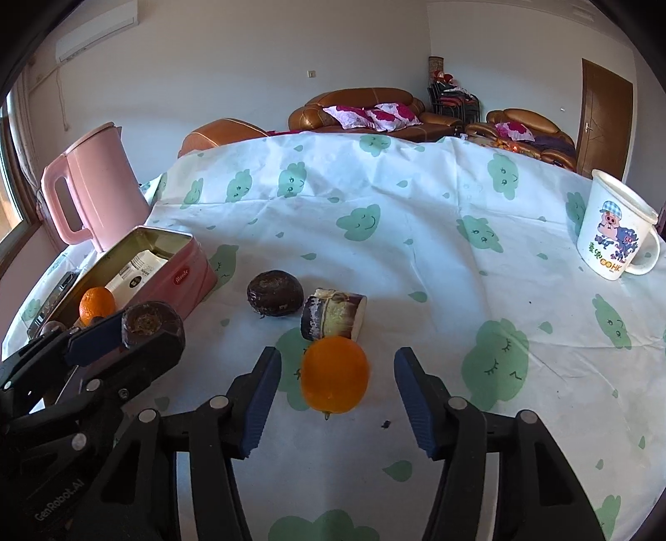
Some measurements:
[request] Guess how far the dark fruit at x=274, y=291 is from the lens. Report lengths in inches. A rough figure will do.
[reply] 7 in from the camera.
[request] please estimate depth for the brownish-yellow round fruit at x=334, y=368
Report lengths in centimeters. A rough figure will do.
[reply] 11 cm.
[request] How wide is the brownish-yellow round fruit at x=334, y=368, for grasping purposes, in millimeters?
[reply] It's about 32 mm across.
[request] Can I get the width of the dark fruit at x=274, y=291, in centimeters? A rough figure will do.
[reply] Around 4 cm across.
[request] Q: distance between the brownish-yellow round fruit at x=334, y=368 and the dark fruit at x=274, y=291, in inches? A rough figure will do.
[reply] The distance is about 3 in.
